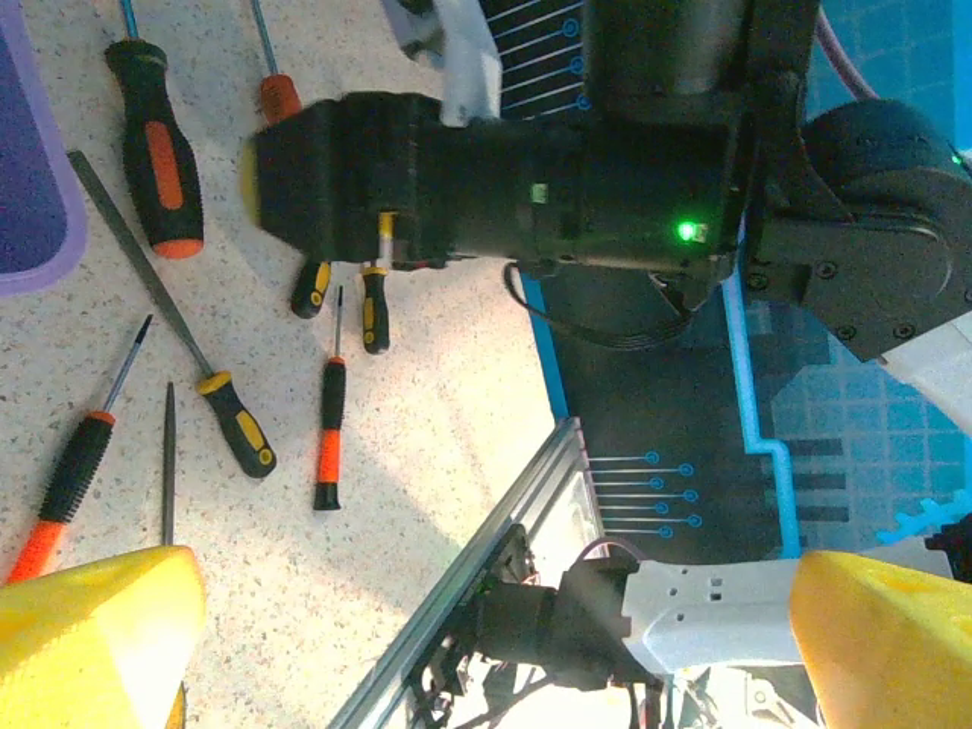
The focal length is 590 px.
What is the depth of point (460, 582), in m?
0.49
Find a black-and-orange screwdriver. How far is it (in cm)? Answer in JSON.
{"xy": [157, 152], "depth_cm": 26.1}
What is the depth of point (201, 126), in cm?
31.4
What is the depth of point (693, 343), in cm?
67.0
